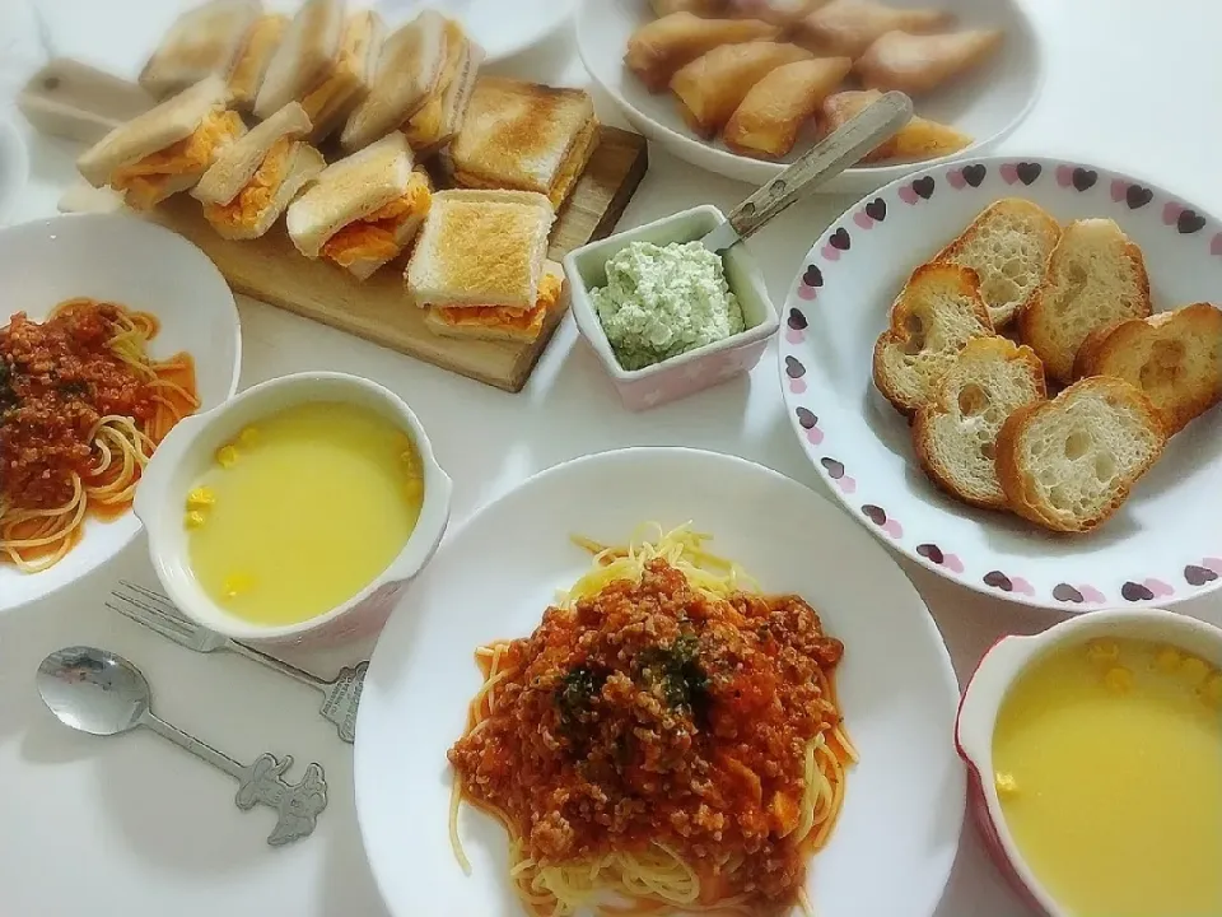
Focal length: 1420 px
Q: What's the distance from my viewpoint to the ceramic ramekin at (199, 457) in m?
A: Around 0.60 meters.
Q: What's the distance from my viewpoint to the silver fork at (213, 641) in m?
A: Around 0.59 meters.
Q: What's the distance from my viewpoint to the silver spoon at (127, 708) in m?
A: Around 0.59 meters.
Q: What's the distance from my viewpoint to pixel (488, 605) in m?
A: Around 0.58 meters.
